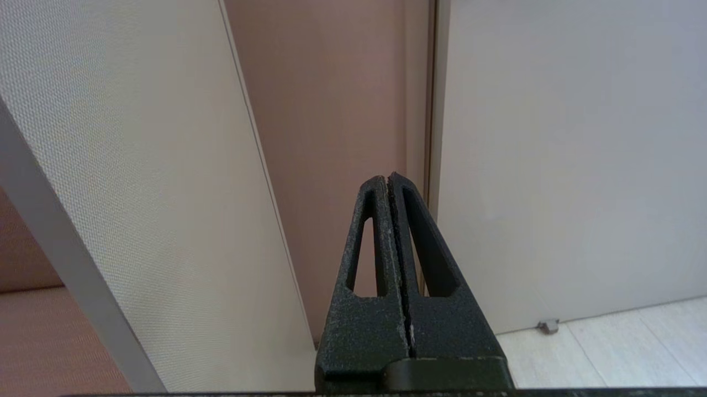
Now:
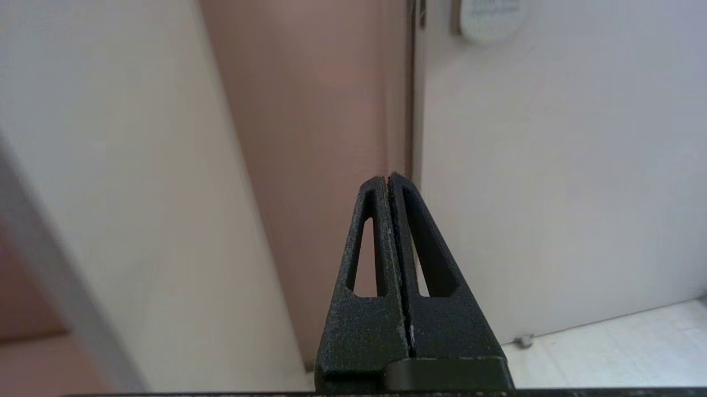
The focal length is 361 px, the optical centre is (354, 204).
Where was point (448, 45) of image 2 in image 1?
out of view
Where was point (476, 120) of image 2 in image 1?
[506, 66]
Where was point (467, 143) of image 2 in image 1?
[495, 94]
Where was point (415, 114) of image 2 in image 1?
[437, 60]
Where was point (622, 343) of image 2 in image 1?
[659, 333]
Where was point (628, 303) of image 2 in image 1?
[666, 290]
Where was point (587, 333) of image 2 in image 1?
[619, 321]
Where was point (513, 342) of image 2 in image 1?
[537, 327]
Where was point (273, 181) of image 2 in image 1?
[282, 137]
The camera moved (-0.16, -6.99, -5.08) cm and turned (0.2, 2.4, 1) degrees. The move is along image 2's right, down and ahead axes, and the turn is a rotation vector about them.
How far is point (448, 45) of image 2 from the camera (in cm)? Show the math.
Match in image 1: out of view, so can't triangulate
Depth ≈ 52.3 cm
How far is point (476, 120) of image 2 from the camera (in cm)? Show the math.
Match in image 1: (506, 66)
Lens distortion: small
With the camera's turn undone = (506, 66) rotated by (-0.2, -2.4, -1) degrees = (486, 67)
Parallax in y = 67 − 120 = -53 px
Pixels from centre = 67 − 204 = -137 px
Depth = (focal length × move down − pixels from centre × move ahead) ÷ parallax = (361 × (-6.99) − (-137) × (-5.08)) ÷ (-53) = (-2523.39 − 695.96) ÷ (-53) = -3219.35 ÷ (-53) = 60.7 cm
